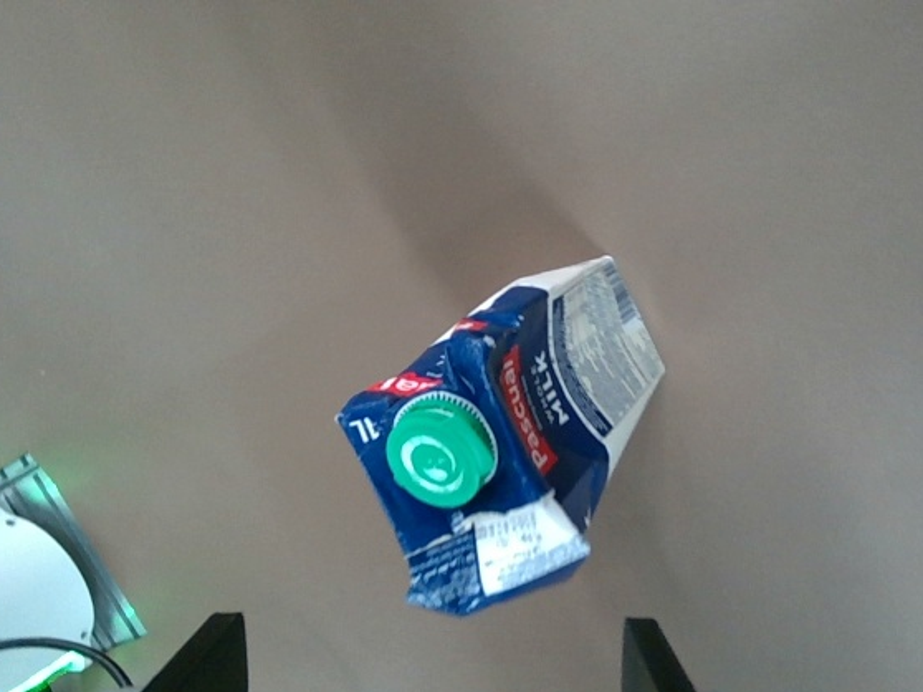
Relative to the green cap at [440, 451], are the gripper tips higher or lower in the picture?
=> In the picture, the gripper tips appear lower than the green cap at [440, 451].
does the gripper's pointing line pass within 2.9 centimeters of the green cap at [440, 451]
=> no
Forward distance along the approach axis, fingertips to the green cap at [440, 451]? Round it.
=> That'd be 0.02 meters.
